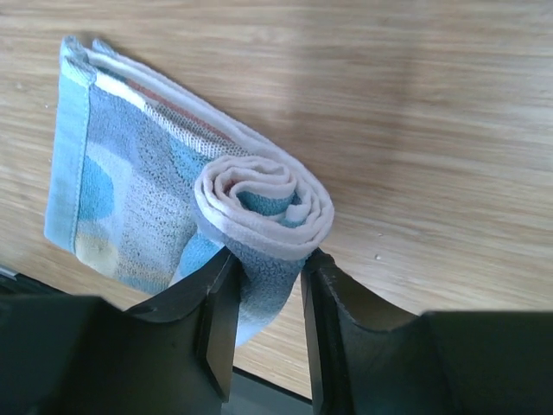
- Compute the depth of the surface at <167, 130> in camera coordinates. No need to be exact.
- 6 in.
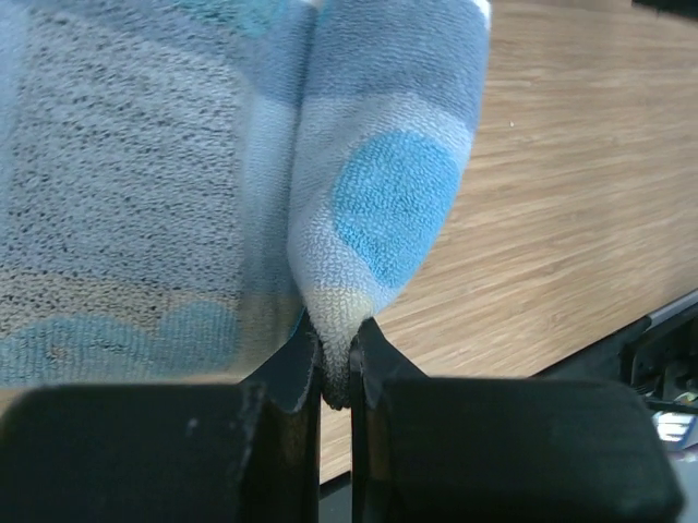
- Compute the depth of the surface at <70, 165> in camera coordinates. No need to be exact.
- 4 in.
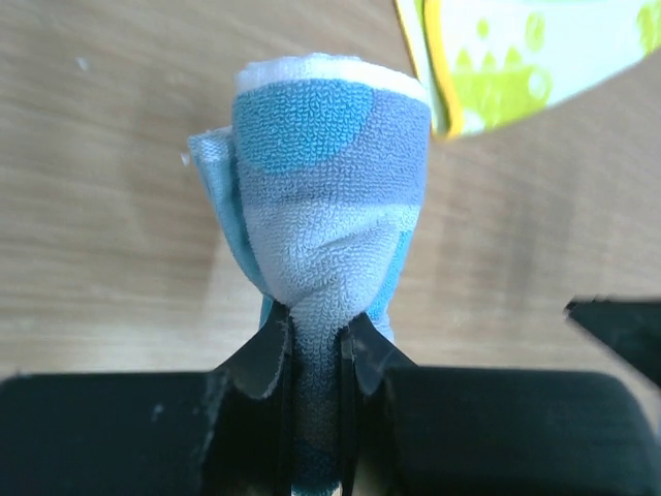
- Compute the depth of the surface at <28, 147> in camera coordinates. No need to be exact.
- 7 in.
